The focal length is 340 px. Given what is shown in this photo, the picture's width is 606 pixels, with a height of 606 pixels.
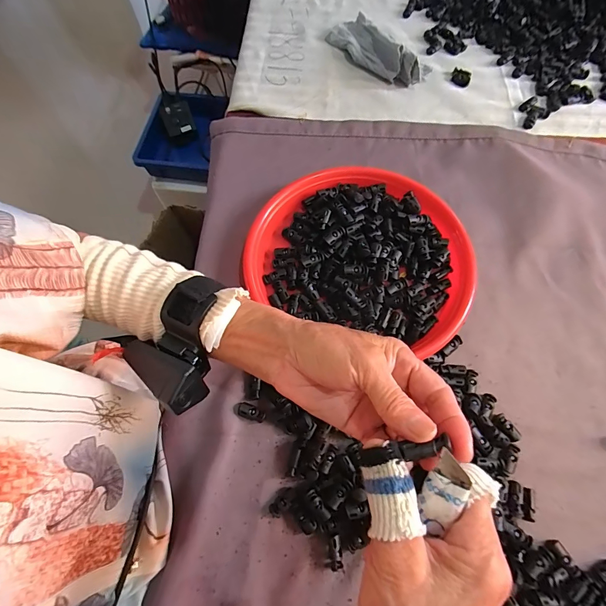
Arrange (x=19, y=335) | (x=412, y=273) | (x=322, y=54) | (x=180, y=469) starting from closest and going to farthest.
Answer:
(x=19, y=335), (x=180, y=469), (x=412, y=273), (x=322, y=54)

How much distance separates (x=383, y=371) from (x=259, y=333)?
0.09 m

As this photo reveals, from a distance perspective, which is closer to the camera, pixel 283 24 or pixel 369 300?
pixel 369 300

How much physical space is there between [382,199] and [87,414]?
0.38 m

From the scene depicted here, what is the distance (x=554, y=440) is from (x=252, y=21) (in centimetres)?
76.5

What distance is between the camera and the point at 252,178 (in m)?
0.47

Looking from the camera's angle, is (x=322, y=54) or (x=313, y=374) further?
(x=322, y=54)

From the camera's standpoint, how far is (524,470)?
0.33 metres

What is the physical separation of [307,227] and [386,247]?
0.320ft

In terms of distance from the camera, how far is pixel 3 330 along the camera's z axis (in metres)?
0.20

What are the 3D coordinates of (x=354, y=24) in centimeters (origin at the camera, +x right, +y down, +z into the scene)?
(8.7, -47.1, 57.7)

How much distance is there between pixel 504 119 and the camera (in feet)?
1.64

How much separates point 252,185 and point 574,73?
528 mm

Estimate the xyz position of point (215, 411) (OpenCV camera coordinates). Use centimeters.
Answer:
(-9.0, 11.2, 35.3)

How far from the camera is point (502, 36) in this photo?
1.808 feet

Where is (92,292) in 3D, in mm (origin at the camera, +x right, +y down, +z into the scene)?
(-167, -9, 271)

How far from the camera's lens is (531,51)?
0.54 meters

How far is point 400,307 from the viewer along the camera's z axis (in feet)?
1.26

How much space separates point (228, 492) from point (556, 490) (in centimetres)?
31.2

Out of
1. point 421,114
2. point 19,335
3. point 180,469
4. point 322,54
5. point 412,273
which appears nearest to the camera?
point 19,335

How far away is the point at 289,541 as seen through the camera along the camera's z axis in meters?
0.31

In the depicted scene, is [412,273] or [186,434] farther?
[412,273]

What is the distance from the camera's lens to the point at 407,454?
181mm
